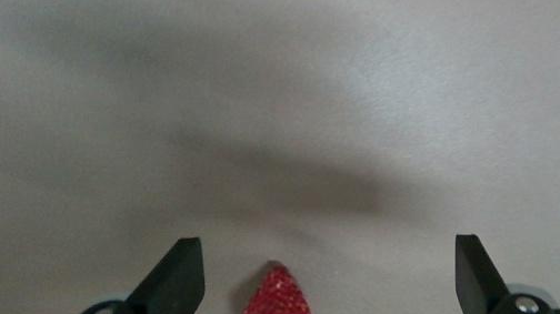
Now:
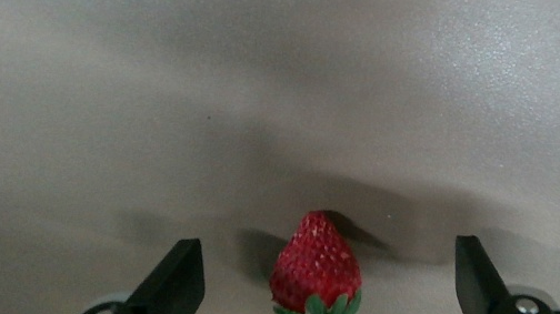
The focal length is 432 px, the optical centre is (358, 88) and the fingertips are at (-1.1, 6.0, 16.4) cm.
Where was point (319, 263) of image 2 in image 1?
[281, 311]
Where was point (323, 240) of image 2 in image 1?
[285, 292]
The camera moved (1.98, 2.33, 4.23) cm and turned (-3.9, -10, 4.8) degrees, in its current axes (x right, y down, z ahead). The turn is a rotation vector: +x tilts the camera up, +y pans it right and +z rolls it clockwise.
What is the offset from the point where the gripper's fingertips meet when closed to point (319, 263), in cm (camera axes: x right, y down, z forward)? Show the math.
In image 1: (281, 311)
Lens distortion: small
Corrected for the turn = (281, 311) rotated by (3.9, 10, -4.8) degrees = (375, 275)
Parallax in x = 375 - 319 = 56 px
Pixels from centre = 375 - 358 = 17 px
Depth = (focal length × move right - pixels from centre × move ahead) / parallax = (432 × 1.98 - 17 × 4.23) / 56 = (855.36 - 71.91) / 56 = 783.45 / 56 = 14.0 cm
Right of the camera = (x - centre x) × depth / focal length = (319 - 358) × 14.0 / 432 = -1.3 cm
Down from the camera = (y - centre y) × depth / focal length = (263 - 88) × 14.0 / 432 = 5.7 cm
Offset = (right, down, depth) - fingertips = (-1.3, 5.7, 14.0) - (-1.1, 6.0, 16.4) = (-0.2, -0.3, -2.4) cm
Would the fingertips close on that exact spot? yes
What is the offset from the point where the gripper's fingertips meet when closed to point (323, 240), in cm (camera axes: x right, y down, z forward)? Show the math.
In image 1: (285, 292)
Lens distortion: small
Corrected for the turn = (285, 292) rotated by (3.9, 10, -4.8) degrees = (377, 257)
Parallax in x = 377 - 323 = 54 px
Pixels from centre = 377 - 358 = 19 px
Depth = (focal length × move right - pixels from centre × move ahead) / parallax = (432 × 1.98 - 19 × 4.23) / 54 = (855.36 - 80.37) / 54 = 774.99 / 54 = 14.4 cm
Right of the camera = (x - centre x) × depth / focal length = (323 - 358) × 14.4 / 432 = -1.2 cm
Down from the camera = (y - centre y) × depth / focal length = (240 - 88) × 14.4 / 432 = 5.1 cm
Offset = (right, down, depth) - fingertips = (-1.2, 5.1, 14.4) - (-1.1, 6.0, 16.4) = (-0.1, -0.9, -2.0) cm
Would the fingertips close on that exact spot? maybe
